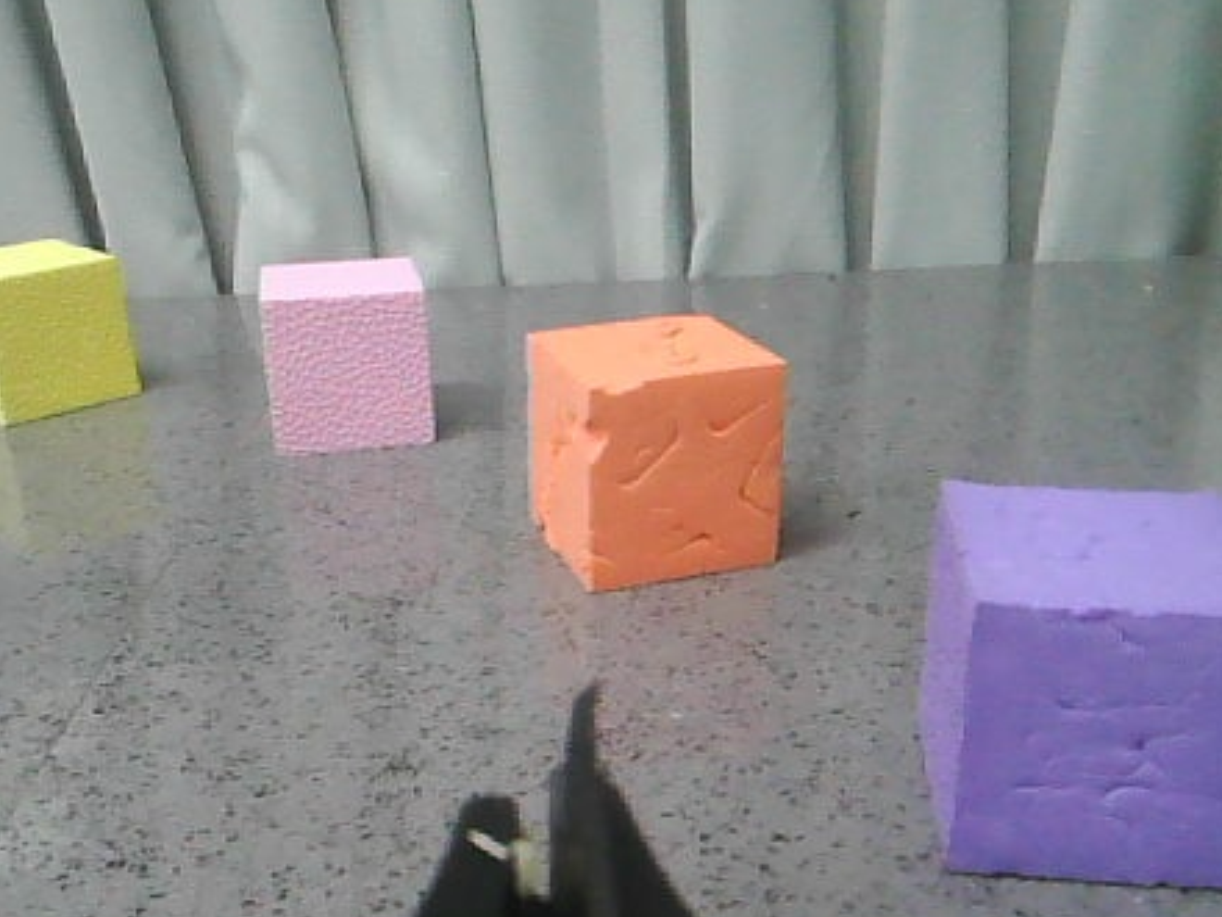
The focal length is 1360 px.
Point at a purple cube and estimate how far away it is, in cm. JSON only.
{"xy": [1117, 665], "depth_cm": 24.6}
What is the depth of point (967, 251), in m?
0.750
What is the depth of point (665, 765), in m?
0.308
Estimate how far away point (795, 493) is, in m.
0.456
